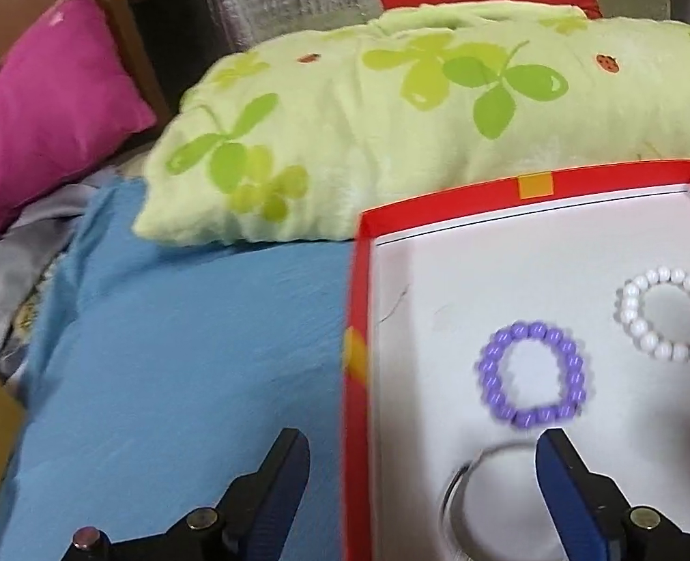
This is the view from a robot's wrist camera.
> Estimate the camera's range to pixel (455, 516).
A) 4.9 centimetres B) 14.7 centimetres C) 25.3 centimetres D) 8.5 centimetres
B
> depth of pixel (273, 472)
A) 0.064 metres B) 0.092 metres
B
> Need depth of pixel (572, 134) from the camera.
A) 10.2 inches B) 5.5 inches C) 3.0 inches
A
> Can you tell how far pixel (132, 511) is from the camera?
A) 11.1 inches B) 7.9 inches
B
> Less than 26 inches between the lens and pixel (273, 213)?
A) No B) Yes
B
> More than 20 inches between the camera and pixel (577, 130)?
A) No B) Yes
A
